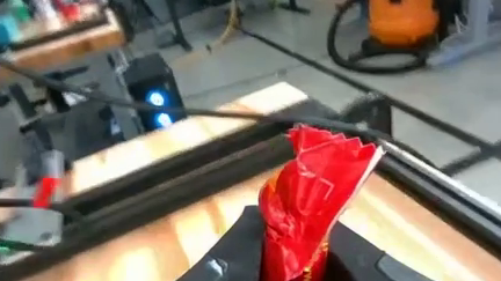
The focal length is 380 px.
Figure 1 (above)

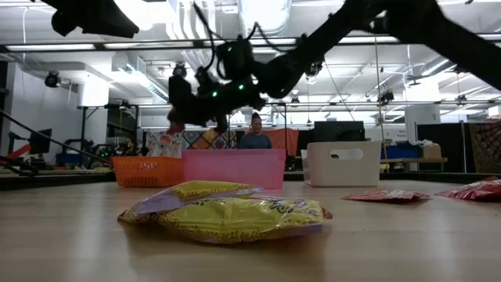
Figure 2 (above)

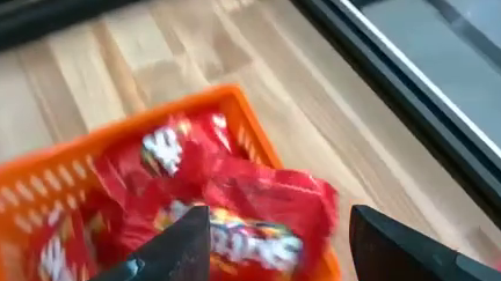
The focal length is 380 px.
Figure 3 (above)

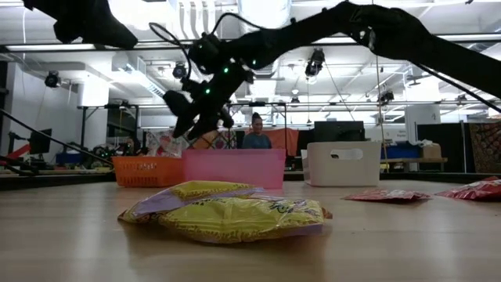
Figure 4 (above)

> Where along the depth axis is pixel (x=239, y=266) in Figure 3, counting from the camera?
0.145 metres
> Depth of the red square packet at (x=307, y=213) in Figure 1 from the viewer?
0.081 metres
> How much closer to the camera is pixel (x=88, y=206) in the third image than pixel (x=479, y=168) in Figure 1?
1.341 metres
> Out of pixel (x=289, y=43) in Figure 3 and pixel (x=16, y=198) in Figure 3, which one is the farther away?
pixel (x=289, y=43) in Figure 3
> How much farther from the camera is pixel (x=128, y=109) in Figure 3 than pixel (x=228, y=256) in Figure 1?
0.181 metres
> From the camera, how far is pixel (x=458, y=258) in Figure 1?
0.248 metres
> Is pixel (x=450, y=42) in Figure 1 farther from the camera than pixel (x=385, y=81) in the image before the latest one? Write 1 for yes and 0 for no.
1
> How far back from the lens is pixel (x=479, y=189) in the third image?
0.214 metres
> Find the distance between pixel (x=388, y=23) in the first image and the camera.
2.548 metres
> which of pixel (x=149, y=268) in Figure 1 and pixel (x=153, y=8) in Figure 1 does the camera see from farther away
pixel (x=153, y=8) in Figure 1
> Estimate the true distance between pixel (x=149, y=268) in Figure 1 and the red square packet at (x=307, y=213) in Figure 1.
0.256 metres
